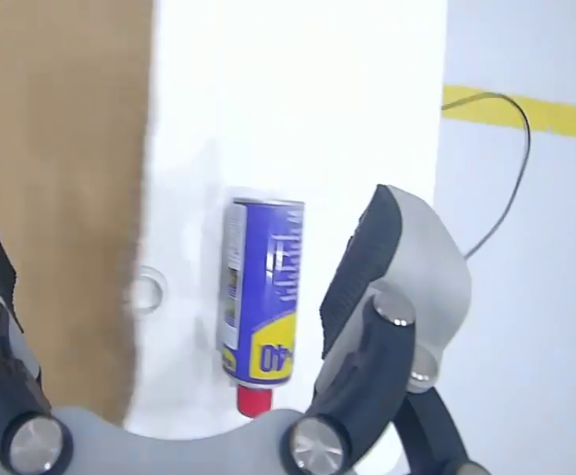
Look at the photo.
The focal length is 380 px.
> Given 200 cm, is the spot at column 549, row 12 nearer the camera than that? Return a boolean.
True
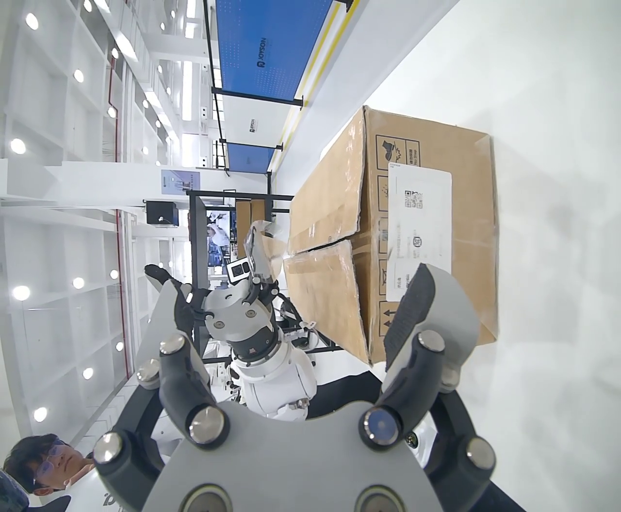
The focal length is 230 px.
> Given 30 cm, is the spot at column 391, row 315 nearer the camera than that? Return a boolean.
True
